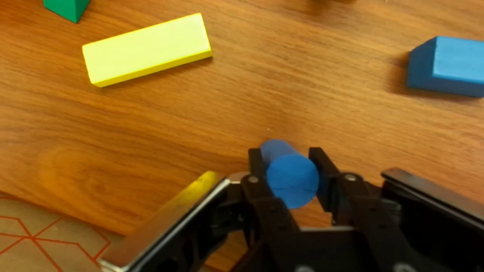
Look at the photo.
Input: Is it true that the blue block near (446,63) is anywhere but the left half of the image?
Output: yes
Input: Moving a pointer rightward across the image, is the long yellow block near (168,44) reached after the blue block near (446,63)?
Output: no
